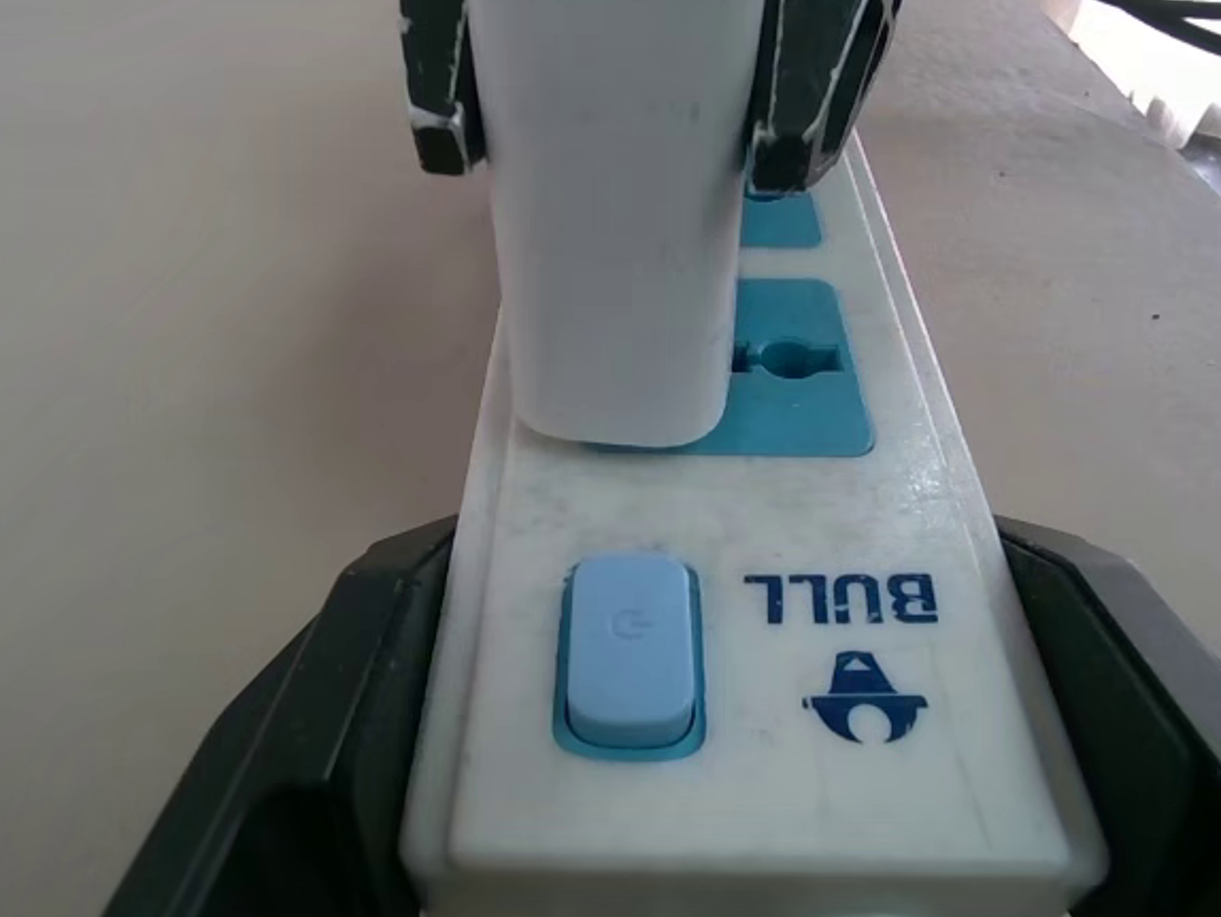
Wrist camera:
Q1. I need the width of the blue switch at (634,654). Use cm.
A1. about 1.3 centimeters

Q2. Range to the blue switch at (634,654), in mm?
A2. about 76 millimeters

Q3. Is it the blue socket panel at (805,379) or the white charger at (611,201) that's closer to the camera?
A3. the white charger

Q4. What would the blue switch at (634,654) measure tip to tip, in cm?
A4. about 2.0 centimeters

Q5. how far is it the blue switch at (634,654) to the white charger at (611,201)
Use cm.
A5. about 4.0 centimeters

